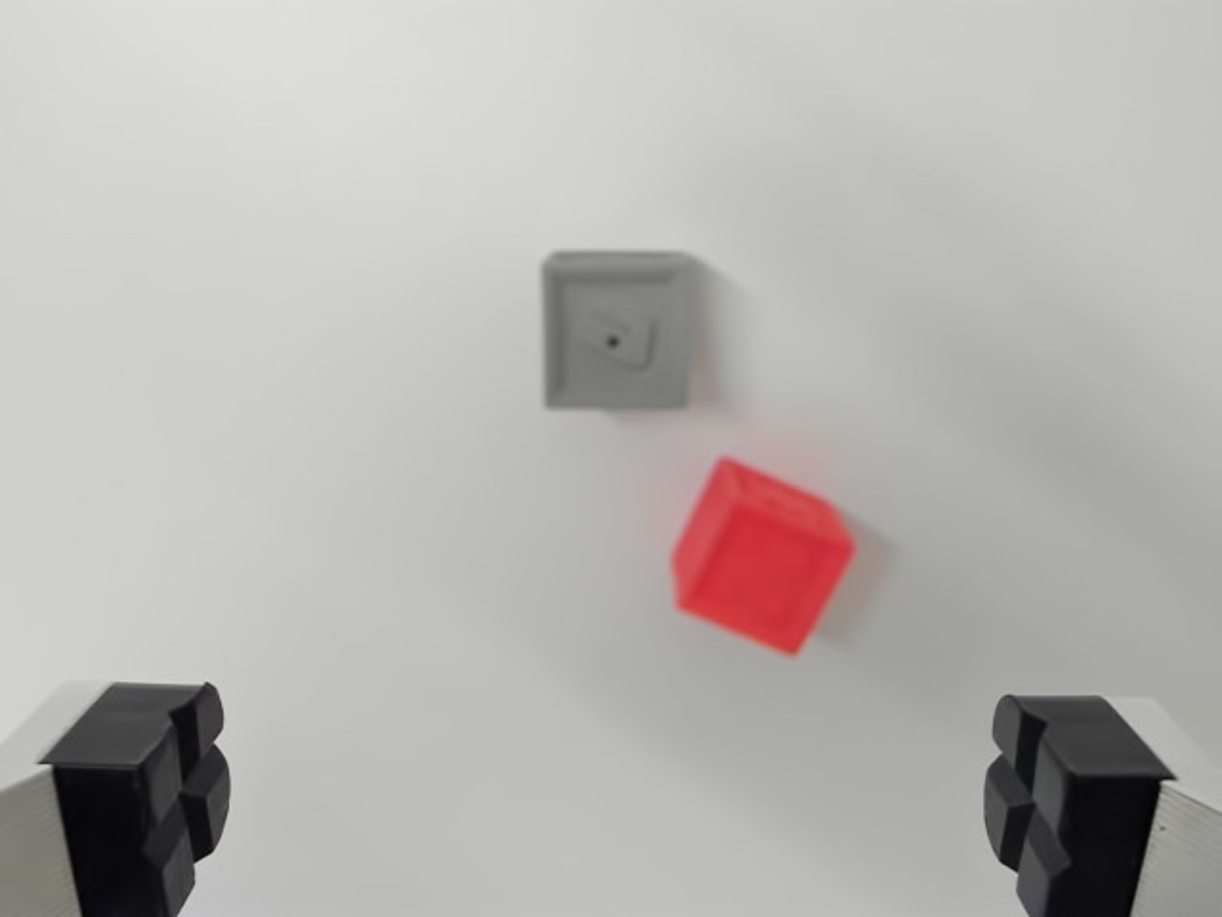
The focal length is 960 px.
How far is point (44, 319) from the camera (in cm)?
40.9
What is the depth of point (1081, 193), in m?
0.397
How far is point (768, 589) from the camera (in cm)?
38.5
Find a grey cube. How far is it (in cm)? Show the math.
Location: (617, 306)
Edges: (545, 330), (692, 330)
Span in pixels = 692 - 545 = 147 px
Physical span ≈ 5.5 cm
Depth = focal length * physical span / span in pixels = 960 * 5.5 / 147 = 35.9 cm
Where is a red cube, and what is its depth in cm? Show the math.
Location: (760, 558)
Edges: (690, 523), (831, 592)
Span in pixels = sqrt((831 - 690)^2 + (592 - 523)^2) = 157 px
Physical span ≈ 6.6 cm
Depth = focal length * physical span / span in pixels = 960 * 6.6 / 157 = 40.4 cm
